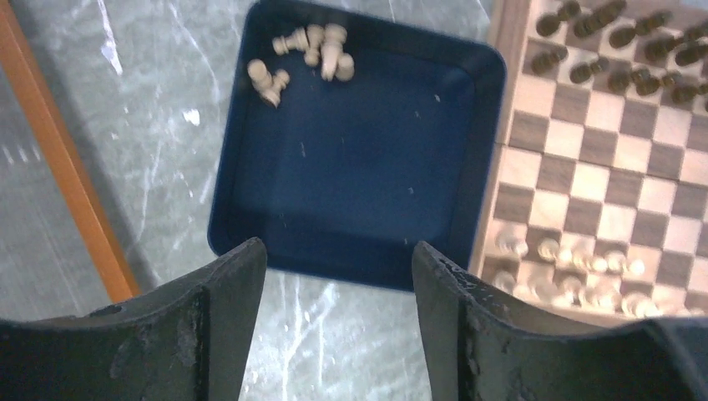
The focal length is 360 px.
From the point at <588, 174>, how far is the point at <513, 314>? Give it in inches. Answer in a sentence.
The point at <588, 174> and the point at <513, 314> sit about 11 in from each other.
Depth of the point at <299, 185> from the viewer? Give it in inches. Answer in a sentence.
The depth of the point at <299, 185> is 12 in.
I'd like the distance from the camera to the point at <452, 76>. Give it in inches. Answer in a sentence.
In camera coordinates, the point at <452, 76> has a depth of 12 in.
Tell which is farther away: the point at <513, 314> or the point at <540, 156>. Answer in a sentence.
Seen from the camera, of the point at <513, 314> and the point at <540, 156> the further one is the point at <540, 156>.
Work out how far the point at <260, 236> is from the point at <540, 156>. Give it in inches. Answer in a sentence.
The point at <540, 156> lies at a distance from the point at <260, 236> of about 9 in.
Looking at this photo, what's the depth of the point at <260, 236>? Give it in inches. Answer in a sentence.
From the lens, the point at <260, 236> is about 12 in away.
